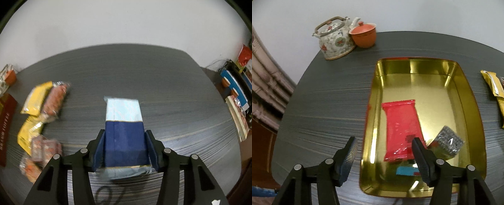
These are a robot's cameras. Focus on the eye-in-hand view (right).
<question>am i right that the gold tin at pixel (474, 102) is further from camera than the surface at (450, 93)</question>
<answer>no</answer>
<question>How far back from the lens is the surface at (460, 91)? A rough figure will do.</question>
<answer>19 centimeters</answer>
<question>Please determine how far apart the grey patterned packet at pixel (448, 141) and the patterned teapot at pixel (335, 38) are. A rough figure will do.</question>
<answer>38 centimeters</answer>
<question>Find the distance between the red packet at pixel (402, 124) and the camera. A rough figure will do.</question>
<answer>17 centimeters</answer>
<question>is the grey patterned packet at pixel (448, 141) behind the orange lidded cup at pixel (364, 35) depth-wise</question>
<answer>no</answer>
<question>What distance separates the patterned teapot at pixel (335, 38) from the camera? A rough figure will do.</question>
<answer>30 centimeters</answer>
